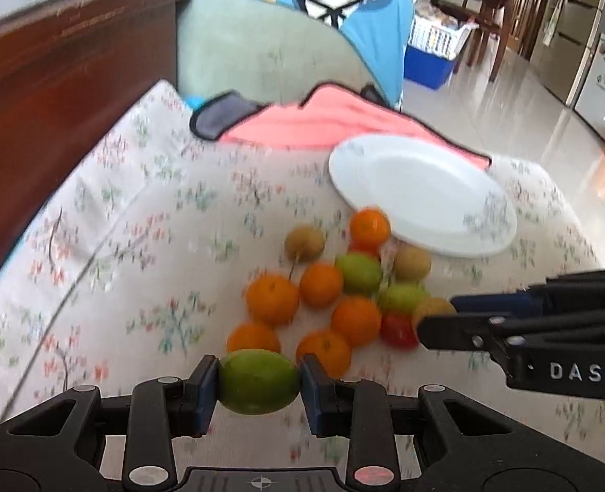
Tell me how far into the scene the round green fruit at (259, 381) sits, measured from the camera. Answer in cm.
12.9 cm

Does the gap between the lens and the point at (526, 262) exceed 48 cm?
no

i need the depth for the point at (36, 443)
Answer in cm.
5.6 cm

